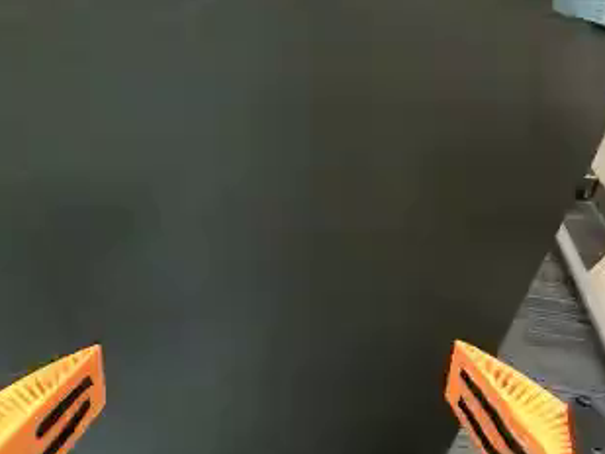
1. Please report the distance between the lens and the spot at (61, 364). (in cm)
Looks like 15.5 centimeters.
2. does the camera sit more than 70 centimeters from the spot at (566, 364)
yes
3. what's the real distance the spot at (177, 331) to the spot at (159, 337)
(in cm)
My estimate is 1.9 centimeters.
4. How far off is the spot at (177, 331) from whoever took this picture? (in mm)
Roughly 472 millimeters from the viewpoint.
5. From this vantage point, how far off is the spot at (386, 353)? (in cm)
I'd say 67.6 centimeters.
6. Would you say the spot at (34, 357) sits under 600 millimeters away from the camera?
yes
